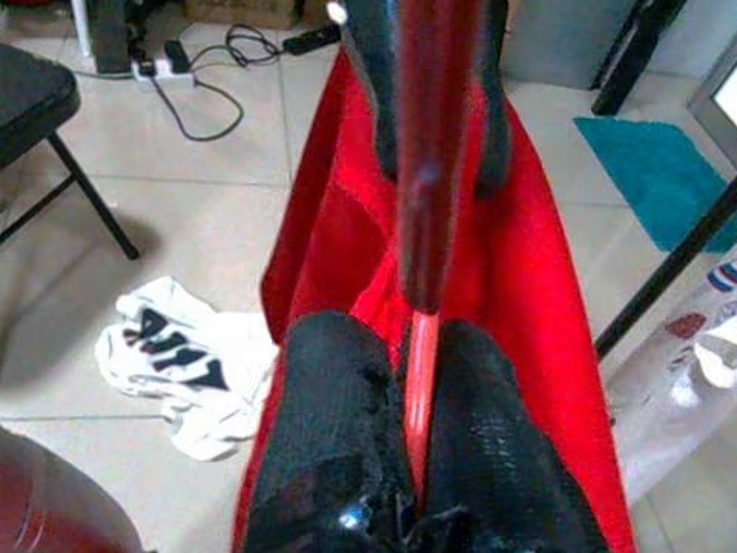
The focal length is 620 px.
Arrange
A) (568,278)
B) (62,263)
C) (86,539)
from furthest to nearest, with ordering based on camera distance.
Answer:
1. (62,263)
2. (86,539)
3. (568,278)

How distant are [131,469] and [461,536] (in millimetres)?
913

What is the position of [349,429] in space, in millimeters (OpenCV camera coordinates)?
(-2, 16, 63)

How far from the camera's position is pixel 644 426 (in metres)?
0.625

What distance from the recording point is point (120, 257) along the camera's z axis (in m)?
1.109

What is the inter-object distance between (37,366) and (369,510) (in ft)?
3.402

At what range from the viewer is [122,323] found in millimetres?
1007

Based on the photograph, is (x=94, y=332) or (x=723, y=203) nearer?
(x=723, y=203)

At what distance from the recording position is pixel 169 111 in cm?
141.2

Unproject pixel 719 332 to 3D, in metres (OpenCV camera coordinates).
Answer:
(0.268, 0.043, 0.480)

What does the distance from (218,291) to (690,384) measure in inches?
29.78

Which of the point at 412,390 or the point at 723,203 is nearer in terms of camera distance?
the point at 412,390

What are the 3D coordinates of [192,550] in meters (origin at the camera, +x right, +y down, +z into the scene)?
(-0.236, 0.367, 0.811)

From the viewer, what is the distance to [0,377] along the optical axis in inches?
36.50

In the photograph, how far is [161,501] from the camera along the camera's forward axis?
0.844 meters

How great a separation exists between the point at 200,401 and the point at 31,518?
0.589 metres

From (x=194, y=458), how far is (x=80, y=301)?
0.362 m

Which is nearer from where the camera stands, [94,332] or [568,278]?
[568,278]

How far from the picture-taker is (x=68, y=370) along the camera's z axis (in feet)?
3.111

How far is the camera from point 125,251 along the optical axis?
1.091 meters

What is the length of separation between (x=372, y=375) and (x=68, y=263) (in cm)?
114.8

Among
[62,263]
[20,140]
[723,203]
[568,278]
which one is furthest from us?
[62,263]

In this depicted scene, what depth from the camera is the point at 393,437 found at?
0.066 m
